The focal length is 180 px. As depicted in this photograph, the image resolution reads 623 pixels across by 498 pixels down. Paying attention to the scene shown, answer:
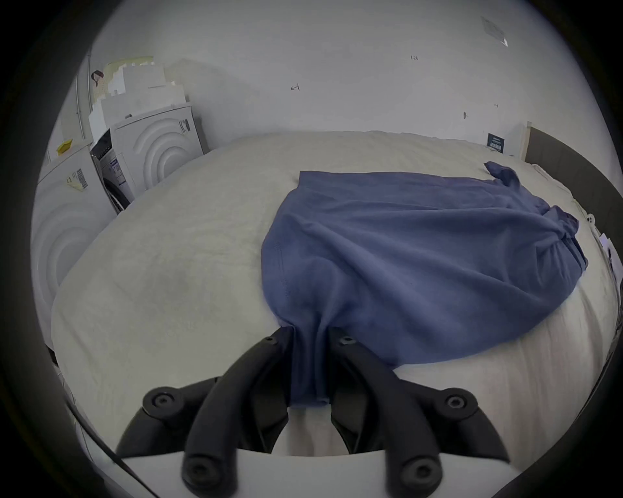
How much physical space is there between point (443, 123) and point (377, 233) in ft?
3.63

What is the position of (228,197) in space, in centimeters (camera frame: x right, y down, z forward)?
(-13.8, -8.6, 27.7)

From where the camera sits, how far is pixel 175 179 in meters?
0.46

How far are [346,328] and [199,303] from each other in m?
0.12

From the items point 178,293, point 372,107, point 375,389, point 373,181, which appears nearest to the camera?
point 375,389

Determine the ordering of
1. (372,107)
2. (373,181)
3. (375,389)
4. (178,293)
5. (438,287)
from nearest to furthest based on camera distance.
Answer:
1. (375,389)
2. (438,287)
3. (178,293)
4. (373,181)
5. (372,107)

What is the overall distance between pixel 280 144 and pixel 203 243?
0.49 meters

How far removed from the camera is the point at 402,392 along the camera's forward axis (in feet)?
0.15

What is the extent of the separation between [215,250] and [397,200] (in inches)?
8.80

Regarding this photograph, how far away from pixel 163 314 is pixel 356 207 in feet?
0.76

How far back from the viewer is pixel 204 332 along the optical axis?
119 mm

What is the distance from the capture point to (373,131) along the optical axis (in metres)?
0.77

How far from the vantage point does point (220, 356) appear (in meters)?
0.10

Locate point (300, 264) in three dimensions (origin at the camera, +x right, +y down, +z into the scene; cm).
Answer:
(-0.9, 1.2, 14.7)

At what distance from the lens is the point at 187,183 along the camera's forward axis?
389 mm

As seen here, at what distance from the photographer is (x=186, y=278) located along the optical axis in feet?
0.52

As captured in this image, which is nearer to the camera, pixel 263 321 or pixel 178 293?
pixel 263 321

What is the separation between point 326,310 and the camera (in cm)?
11.5

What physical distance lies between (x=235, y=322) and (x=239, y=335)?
0.01 meters

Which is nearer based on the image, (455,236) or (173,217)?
(455,236)

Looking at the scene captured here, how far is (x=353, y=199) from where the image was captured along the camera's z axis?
215mm

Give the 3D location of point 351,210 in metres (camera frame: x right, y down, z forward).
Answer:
(0.045, -0.045, 0.202)

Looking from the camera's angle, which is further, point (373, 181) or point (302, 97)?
point (302, 97)
